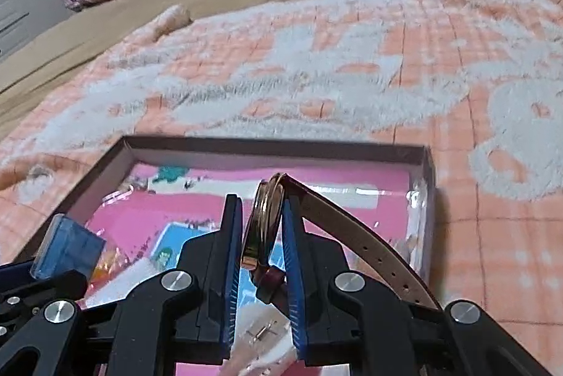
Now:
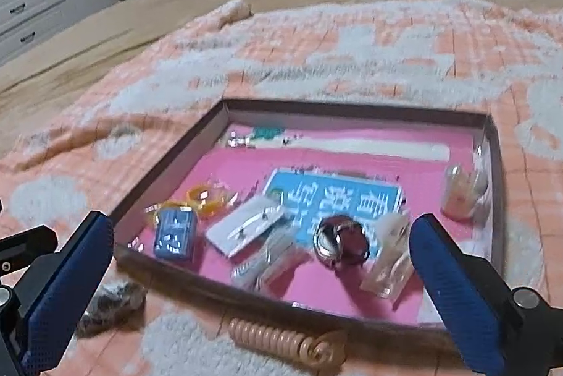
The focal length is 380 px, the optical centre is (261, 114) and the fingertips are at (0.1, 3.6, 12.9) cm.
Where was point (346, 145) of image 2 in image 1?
[251, 189]
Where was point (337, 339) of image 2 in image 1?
out of view
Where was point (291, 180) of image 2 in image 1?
[183, 238]
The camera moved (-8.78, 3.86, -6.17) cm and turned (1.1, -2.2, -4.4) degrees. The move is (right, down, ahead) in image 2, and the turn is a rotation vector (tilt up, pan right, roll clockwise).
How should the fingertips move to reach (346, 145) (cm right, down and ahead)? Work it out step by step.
In image 1: (251, 189)
Lens distortion: small
Without the rotation = (251, 189) rotated by (-1.1, 2.2, 4.4) degrees = (260, 196)
Parallax in x = 260 - 346 = -86 px
Pixels from centre = 260 - 261 = -1 px
Depth = (focal length × move right - pixels from centre × move ahead) / parallax = (380 × (-8.78) - (-1) × (-6.17)) / (-86) = (-3336.4 - 6.17) / (-86) = -3342.57 / (-86) = 38.9 cm
Right of the camera = (x - centre x) × depth / focal length = (346 - 261) × 38.9 / 380 = 8.7 cm
Down from the camera = (y - centre y) × depth / focal length = (145 - 114) × 38.9 / 380 = 3.2 cm
From the fingertips = (right, down, depth) - fingertips = (8.7, 3.2, 38.9) - (0.1, 3.6, 12.9) = (8.6, -0.4, 26.0) cm
Would the fingertips close on that exact spot? no
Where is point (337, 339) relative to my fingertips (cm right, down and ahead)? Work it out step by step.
In image 1: out of view, so can't triangulate
Estimated depth ≈ 20.0 cm
Right of the camera ≈ 4.6 cm
Down from the camera ≈ 13.8 cm
From the fingertips = (right, down, depth) - fingertips = (4.6, 13.8, 20.0) - (0.1, 3.6, 12.9) = (4.5, 10.2, 7.1) cm
Would the fingertips close on that exact spot? no
